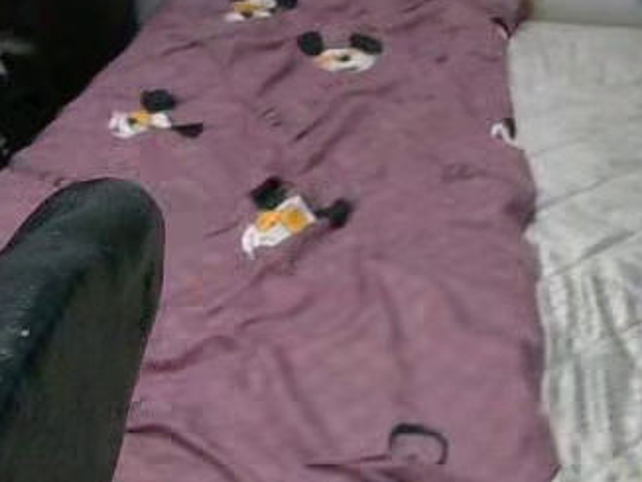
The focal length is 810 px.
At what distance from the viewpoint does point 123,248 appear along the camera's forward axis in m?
0.088

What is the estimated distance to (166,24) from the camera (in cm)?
125.3

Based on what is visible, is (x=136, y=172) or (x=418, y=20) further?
(x=418, y=20)

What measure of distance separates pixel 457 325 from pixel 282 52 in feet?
2.038

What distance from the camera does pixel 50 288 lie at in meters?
0.072

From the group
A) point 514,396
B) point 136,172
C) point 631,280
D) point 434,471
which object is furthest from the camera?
point 136,172

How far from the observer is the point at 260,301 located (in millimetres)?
686

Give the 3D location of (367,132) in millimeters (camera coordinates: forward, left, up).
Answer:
(960, -56, 131)

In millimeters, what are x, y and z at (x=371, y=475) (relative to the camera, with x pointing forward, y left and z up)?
(417, -26, -119)

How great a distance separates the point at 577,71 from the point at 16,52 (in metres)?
0.858

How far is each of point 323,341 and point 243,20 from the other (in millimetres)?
745

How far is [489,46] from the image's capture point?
3.929 feet

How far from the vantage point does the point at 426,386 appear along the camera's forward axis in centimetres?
59.5

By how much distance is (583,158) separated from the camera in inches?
37.16

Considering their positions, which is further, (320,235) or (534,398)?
(320,235)

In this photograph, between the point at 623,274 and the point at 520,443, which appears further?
the point at 623,274

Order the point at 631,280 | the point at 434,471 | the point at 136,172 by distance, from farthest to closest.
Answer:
the point at 136,172
the point at 631,280
the point at 434,471

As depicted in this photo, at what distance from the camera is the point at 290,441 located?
1.834ft

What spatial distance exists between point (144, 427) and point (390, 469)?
0.215 m

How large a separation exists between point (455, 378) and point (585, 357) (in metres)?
0.132

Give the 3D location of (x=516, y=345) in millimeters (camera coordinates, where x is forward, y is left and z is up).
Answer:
(616, -151, -80)

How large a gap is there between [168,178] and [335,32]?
44.2cm

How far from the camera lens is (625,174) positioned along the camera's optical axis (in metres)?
0.910
